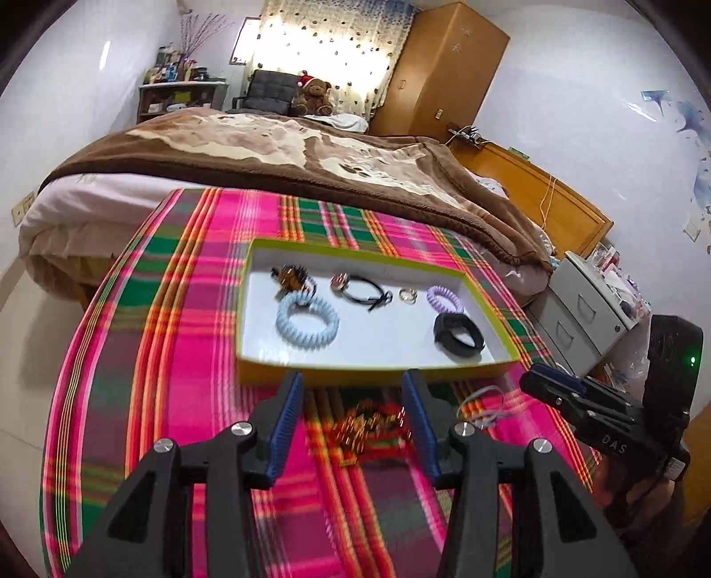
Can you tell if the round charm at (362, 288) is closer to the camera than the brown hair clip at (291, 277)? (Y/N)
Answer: N
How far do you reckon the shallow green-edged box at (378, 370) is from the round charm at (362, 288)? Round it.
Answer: 13 cm
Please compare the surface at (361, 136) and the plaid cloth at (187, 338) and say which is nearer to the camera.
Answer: The plaid cloth at (187, 338)
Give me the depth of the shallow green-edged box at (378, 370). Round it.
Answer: 19 cm
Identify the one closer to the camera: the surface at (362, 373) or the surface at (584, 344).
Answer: The surface at (362, 373)
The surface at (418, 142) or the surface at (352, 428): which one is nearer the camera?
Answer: The surface at (352, 428)
